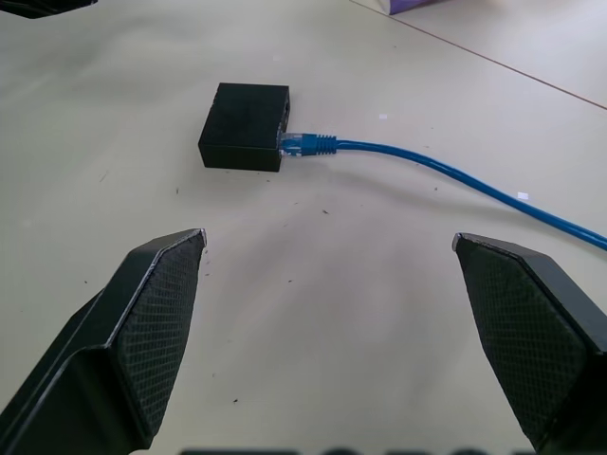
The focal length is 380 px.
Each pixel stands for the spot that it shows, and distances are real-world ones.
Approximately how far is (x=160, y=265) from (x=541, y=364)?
73mm

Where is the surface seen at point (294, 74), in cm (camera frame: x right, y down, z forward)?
(-0.3, -10.4, 25.4)

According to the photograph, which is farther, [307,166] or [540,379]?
[307,166]

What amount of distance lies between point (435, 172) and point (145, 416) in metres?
0.178

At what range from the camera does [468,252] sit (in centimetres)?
9.5

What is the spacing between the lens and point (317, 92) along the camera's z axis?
0.795ft

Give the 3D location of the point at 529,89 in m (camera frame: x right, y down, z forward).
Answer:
(0.148, -0.088, 0.236)

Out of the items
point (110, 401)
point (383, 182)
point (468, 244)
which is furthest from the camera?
point (383, 182)

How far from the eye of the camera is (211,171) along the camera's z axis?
21.2cm

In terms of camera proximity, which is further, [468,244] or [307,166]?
[307,166]

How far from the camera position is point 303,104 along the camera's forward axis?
0.236 m

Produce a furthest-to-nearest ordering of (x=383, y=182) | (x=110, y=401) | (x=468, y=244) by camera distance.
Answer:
(x=383, y=182), (x=468, y=244), (x=110, y=401)

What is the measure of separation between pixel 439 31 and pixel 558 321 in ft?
0.904

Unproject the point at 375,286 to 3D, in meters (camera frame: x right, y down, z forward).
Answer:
(0.033, 0.025, 0.160)

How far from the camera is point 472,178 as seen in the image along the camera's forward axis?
191 mm

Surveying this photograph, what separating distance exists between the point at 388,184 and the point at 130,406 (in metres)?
0.163

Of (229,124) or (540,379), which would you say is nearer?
(540,379)

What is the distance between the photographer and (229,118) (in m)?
0.210

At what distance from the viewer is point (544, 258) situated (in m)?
0.074

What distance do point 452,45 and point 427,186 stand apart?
0.137m

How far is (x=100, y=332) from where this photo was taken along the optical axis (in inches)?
2.30

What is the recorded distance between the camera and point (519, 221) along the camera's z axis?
181 mm
